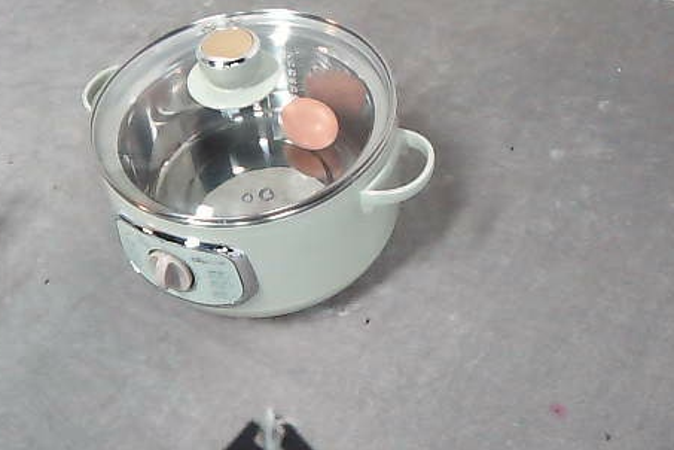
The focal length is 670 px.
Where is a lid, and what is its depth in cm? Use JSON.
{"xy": [182, 151], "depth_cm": 61.5}
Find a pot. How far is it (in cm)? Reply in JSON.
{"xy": [249, 140], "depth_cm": 62.7}
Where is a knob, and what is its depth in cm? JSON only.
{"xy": [171, 274], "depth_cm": 50.8}
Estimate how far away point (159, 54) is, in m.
0.570
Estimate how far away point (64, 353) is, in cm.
57.3
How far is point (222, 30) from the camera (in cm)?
49.1
